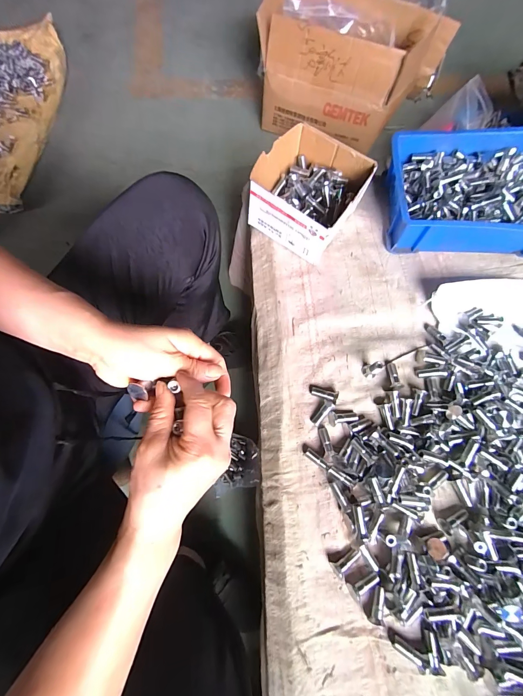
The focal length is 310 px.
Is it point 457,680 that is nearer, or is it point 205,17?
point 457,680

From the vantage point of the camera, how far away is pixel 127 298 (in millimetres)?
392

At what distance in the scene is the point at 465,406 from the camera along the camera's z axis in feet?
1.299

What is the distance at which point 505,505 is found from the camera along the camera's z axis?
0.373m

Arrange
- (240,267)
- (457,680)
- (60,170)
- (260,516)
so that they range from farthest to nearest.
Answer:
1. (60,170)
2. (240,267)
3. (260,516)
4. (457,680)

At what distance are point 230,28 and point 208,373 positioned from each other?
1570 millimetres

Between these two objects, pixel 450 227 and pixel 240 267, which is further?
pixel 240 267

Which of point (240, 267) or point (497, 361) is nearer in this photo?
point (497, 361)

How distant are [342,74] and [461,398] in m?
0.885

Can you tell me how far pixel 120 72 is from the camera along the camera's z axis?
114.7 centimetres

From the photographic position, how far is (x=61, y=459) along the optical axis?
33.0cm

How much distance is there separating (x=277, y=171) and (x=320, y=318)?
25.5 centimetres

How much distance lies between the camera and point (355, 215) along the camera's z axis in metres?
0.519

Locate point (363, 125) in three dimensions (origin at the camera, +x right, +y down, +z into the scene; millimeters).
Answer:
(295, -645, 895)

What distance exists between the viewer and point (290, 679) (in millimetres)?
324

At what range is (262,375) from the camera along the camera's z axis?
0.433m

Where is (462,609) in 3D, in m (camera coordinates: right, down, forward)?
(0.216, 0.281, 0.332)

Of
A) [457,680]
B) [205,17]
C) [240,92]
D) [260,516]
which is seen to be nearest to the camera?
[457,680]

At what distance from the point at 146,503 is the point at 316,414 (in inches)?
9.39

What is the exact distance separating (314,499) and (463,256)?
443 millimetres

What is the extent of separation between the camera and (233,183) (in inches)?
35.02

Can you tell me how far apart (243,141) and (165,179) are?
2.525ft

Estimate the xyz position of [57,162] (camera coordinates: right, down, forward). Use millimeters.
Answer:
(-598, -545, 906)
